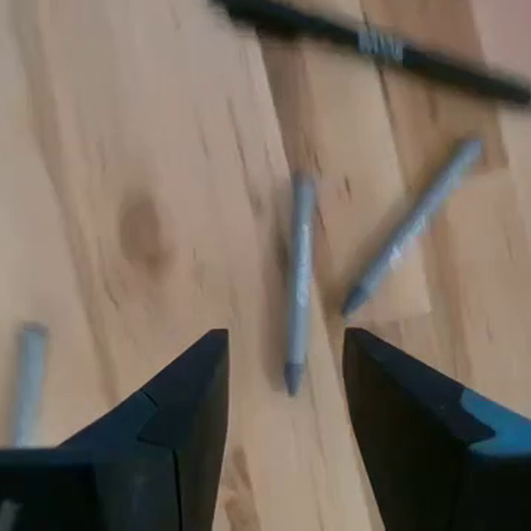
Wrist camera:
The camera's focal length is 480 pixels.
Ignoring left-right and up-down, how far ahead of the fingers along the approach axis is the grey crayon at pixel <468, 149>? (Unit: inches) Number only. 3.9
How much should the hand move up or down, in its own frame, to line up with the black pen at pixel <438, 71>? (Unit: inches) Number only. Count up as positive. 2.4
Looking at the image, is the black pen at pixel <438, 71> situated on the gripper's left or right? right
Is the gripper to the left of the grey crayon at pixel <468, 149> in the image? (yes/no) yes
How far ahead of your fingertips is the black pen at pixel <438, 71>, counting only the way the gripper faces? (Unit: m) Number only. 0.110
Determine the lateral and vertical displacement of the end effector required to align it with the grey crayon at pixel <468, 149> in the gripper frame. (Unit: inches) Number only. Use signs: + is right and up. 3.1, 1.3
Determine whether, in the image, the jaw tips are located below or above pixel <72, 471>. above
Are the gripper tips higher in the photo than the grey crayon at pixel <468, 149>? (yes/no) no
